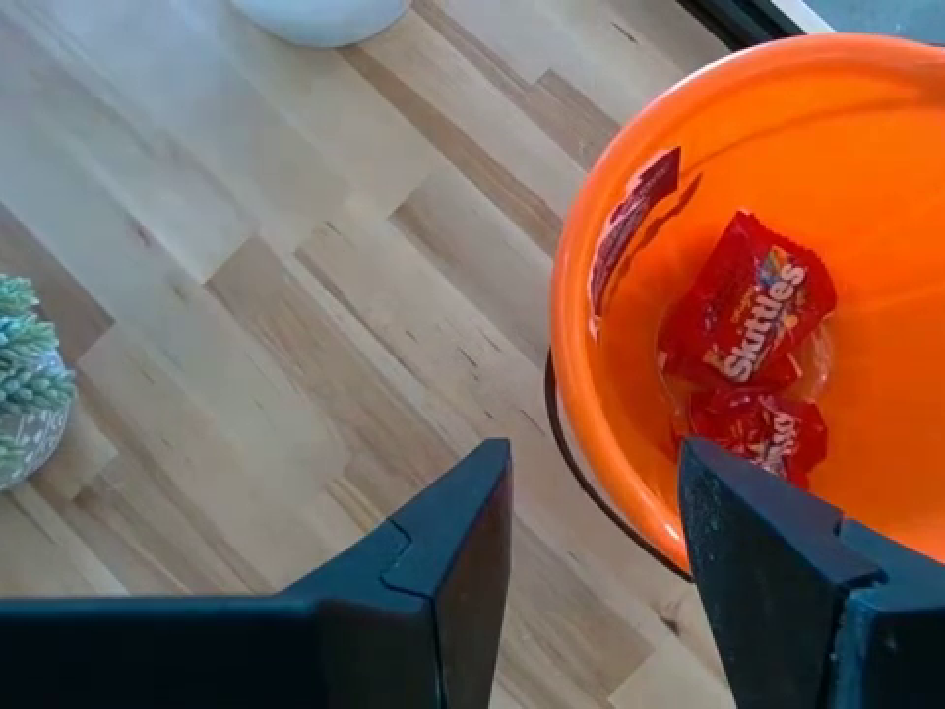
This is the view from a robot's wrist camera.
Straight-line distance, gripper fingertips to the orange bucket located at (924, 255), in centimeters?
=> 19.5
